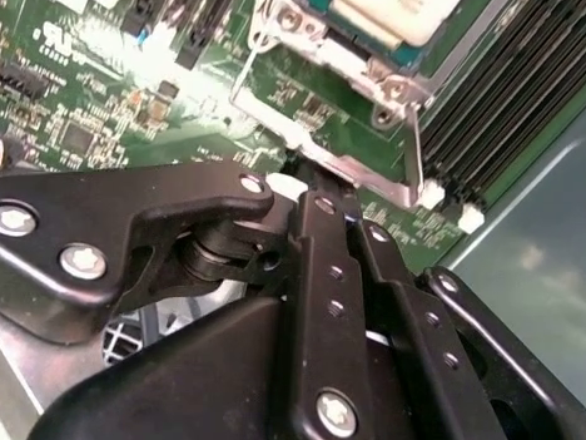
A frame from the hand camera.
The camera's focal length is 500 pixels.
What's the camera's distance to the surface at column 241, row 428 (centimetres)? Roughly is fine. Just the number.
7
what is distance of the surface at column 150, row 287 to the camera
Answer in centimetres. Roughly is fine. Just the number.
10
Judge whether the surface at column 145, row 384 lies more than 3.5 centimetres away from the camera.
Yes
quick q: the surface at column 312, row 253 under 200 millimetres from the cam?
Yes
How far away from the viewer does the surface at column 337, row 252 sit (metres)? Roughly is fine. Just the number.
0.11
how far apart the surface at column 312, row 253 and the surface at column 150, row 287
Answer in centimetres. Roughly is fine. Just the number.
4
